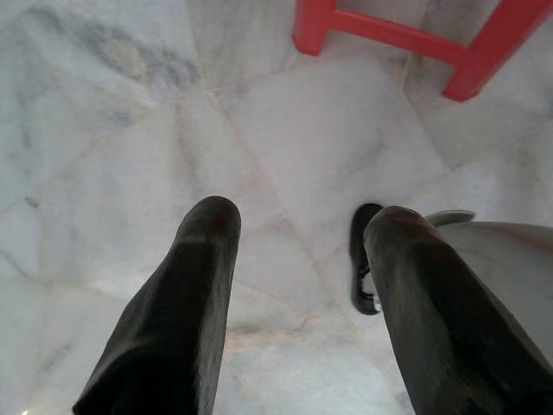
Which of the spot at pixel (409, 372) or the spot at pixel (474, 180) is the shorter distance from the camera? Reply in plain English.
Of the spot at pixel (409, 372) and the spot at pixel (474, 180), nearest the camera position is the spot at pixel (409, 372).
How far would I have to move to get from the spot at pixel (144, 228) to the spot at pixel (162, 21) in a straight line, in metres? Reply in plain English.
The vector from the spot at pixel (144, 228) to the spot at pixel (162, 21) has a length of 0.398 metres.
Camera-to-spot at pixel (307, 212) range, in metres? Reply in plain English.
The camera is separated from the spot at pixel (307, 212) by 0.639 metres.
